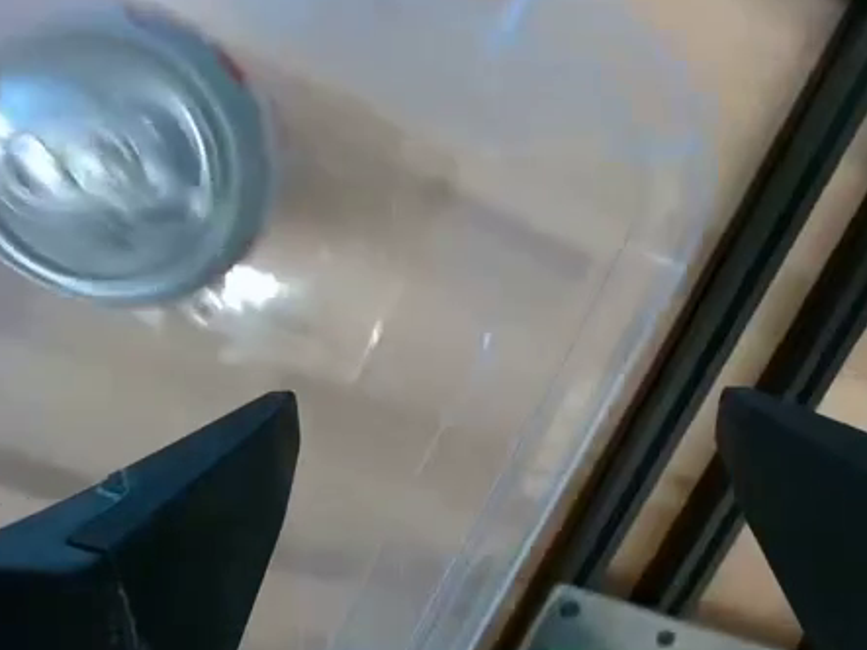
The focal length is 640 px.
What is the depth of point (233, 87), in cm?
13.1
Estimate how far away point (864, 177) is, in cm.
28.6
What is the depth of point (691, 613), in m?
0.321
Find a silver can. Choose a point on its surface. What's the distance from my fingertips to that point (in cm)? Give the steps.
Where the fingertips would meet: at (527, 426), depth ≈ 10.9 cm
Silver can: at (108, 126), depth ≈ 12.6 cm
Ahead = object depth - fingertip depth = 12.6 - 10.9 = 1.7 cm
Right of the fingertips ≈ -8.2 cm
Down from the fingertips ≈ -5.7 cm
Straight-line distance = √(ahead² + right² + down²) = √(1.7² + (-8.2)² + (-5.7)²) = 10.1 cm
